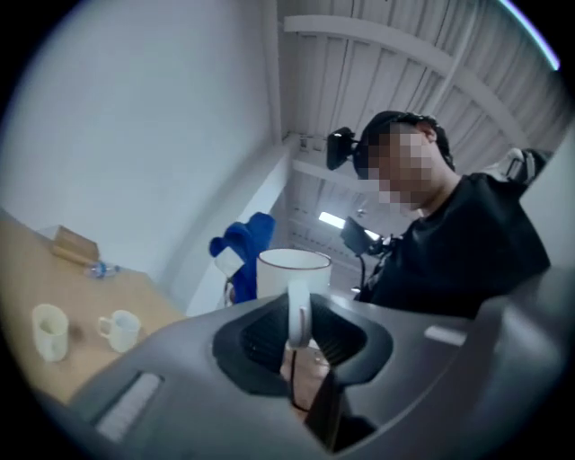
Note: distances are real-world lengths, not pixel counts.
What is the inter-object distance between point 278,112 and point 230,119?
604 mm

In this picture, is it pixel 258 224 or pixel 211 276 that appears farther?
pixel 211 276

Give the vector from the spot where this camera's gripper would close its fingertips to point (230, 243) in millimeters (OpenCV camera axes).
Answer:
(-80, -35, 40)

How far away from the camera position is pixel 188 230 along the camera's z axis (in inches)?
35.44

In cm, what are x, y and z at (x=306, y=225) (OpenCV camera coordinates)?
(41.2, -4.8, 365.3)

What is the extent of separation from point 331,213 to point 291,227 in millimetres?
1417

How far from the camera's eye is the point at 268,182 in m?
1.382

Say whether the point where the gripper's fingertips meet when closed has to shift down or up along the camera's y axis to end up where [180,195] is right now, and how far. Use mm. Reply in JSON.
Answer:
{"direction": "up", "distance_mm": 269}

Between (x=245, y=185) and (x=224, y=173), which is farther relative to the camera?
(x=245, y=185)

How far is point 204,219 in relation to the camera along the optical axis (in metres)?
1.031

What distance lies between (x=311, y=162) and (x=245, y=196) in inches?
42.36

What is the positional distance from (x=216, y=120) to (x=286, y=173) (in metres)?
1.115

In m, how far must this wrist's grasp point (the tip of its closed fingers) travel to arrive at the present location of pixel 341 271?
4.385

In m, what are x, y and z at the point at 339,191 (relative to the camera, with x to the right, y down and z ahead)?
(0.849, -0.645, 2.303)

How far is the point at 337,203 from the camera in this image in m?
2.591

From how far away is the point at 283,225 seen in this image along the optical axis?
137.07 inches

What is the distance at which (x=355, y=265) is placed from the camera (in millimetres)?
4030

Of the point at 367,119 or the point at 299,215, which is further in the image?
the point at 299,215

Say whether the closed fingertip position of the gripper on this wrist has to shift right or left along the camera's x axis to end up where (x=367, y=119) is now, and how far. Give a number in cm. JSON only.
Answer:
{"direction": "right", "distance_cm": 86.3}

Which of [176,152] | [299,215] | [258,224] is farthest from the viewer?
[299,215]

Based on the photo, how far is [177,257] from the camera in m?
0.864

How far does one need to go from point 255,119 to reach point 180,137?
2.462ft

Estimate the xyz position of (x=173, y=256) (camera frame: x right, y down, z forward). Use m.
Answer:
(-0.902, 0.221, 0.829)

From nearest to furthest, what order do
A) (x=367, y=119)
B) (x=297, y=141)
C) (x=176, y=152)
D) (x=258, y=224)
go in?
(x=258, y=224) → (x=176, y=152) → (x=367, y=119) → (x=297, y=141)

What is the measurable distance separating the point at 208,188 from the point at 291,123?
136.7cm

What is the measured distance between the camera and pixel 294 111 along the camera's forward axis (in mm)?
1395

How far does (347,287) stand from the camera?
12.421 feet
